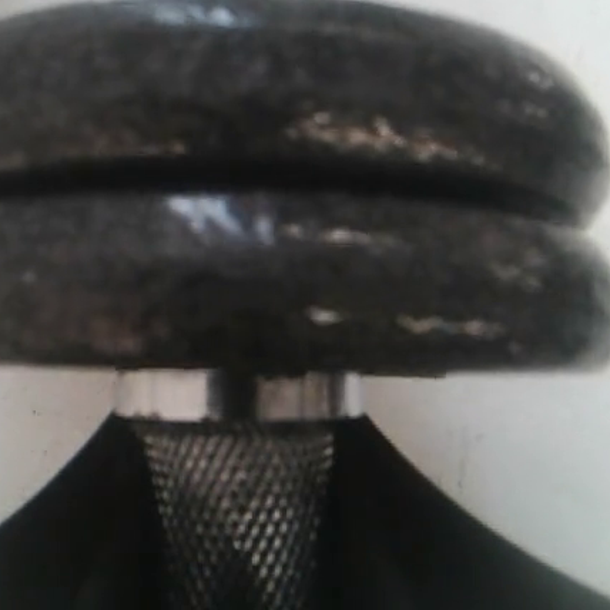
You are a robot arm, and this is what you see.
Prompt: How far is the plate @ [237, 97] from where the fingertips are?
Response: 2.9 in

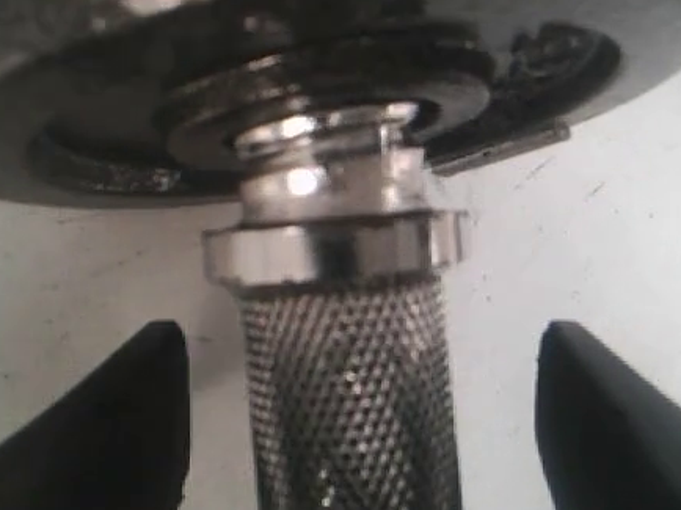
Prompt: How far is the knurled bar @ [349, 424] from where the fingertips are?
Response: 1.5 in

